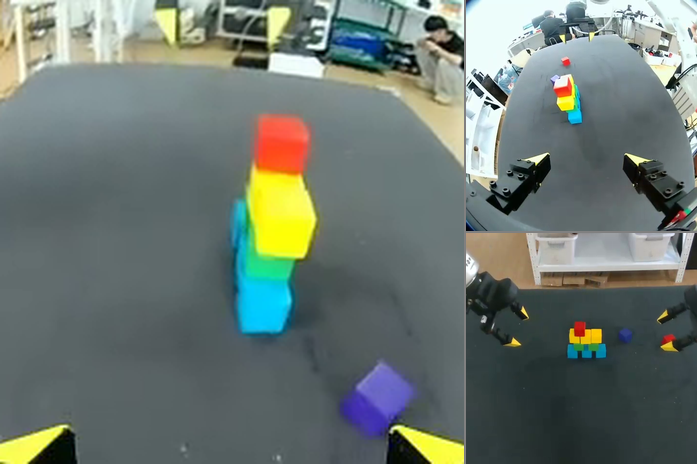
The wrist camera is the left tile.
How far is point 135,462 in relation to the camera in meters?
0.206

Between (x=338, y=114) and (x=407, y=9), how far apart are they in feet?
13.280

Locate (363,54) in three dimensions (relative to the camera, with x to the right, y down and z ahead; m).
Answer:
(1.285, -1.820, 3.926)

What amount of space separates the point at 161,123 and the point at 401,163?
315 mm

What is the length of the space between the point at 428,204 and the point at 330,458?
1.106ft

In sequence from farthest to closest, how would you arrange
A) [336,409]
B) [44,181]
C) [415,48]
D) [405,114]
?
1. [415,48]
2. [405,114]
3. [44,181]
4. [336,409]

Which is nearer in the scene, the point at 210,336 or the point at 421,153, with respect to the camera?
the point at 210,336

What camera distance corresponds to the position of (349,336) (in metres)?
0.294

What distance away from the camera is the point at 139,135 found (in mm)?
503

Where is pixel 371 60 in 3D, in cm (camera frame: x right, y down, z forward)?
(135.3, -174.4, 388.8)

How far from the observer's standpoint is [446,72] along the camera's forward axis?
10.967 feet

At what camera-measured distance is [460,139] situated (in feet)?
9.351

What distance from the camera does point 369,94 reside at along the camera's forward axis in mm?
743

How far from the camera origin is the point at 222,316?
29.8 cm

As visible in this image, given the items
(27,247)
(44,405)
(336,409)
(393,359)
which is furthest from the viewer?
(27,247)

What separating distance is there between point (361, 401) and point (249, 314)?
9.4cm

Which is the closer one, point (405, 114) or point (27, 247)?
point (27, 247)

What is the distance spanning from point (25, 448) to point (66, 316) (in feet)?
0.702

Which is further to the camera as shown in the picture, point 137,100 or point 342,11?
point 342,11

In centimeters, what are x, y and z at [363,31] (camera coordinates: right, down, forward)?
(127.4, -204.0, 383.7)

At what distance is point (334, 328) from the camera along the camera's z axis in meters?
0.299

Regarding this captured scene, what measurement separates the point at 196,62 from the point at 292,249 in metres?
3.340

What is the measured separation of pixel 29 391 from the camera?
0.230 metres
